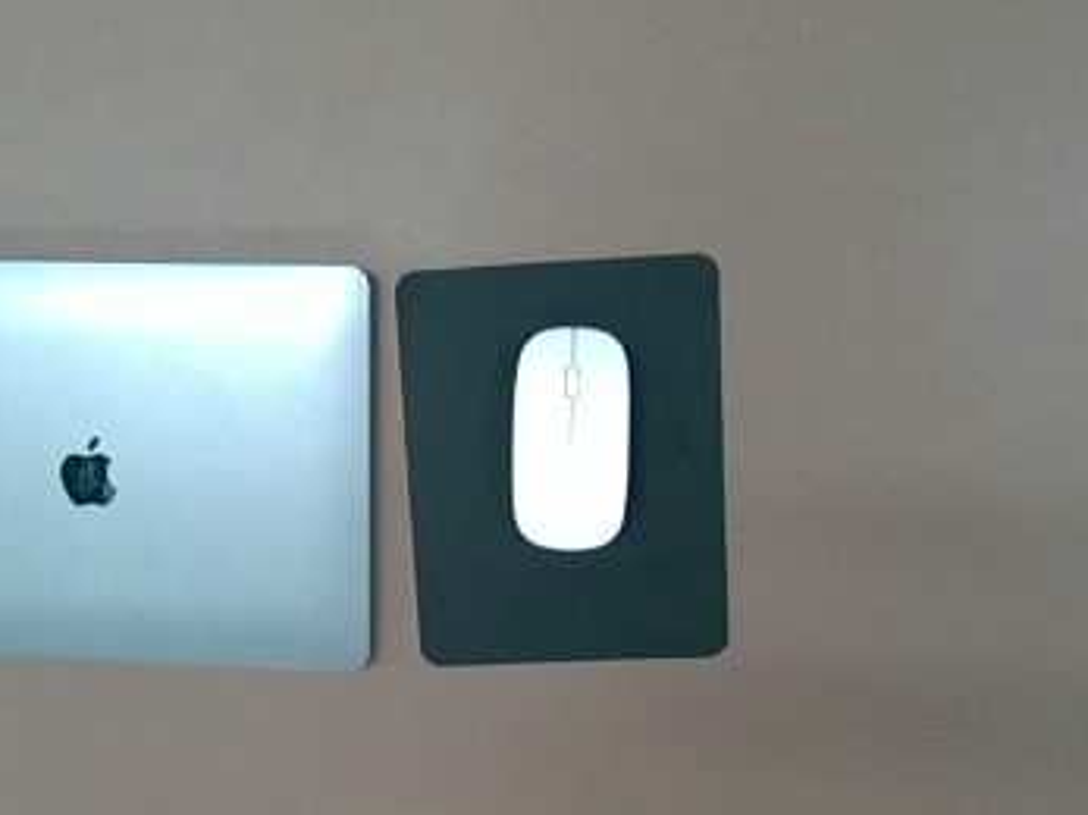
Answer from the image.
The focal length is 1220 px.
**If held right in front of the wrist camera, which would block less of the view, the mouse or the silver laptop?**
the mouse

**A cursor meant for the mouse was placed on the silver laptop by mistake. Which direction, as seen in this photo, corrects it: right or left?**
right

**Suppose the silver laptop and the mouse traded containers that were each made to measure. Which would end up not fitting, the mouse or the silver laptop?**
the silver laptop

